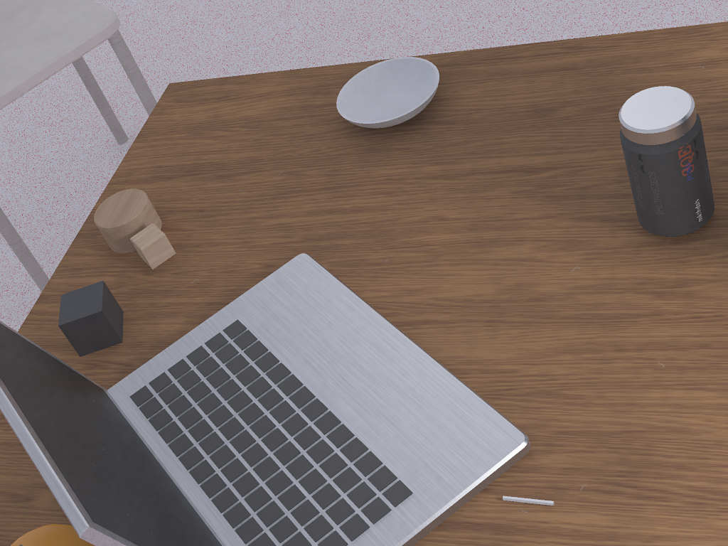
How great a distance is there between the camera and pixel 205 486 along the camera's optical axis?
2.943 feet

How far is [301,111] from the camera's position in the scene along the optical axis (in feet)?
4.100

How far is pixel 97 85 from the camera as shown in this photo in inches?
109.51

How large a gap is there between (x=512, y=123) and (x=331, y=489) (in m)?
0.428

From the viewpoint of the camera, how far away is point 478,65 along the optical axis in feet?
3.961

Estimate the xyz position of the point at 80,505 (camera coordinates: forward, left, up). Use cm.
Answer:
(67.1, 15.9, -13.0)

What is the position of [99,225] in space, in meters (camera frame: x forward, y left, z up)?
(1.151, 0.254, 0.045)

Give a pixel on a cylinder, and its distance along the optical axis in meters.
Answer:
[125, 218], 1.146 meters

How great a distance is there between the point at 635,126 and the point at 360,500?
0.339 m

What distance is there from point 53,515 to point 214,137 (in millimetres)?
473

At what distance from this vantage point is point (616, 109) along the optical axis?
1.087m

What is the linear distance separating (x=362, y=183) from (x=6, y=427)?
388 mm

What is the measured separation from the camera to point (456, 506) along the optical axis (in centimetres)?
82.1

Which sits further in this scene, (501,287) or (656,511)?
(501,287)

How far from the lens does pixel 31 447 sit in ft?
2.333

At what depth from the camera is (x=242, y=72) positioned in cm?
294.3

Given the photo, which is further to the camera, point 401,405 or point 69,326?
point 69,326

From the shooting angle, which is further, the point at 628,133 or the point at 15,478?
the point at 15,478
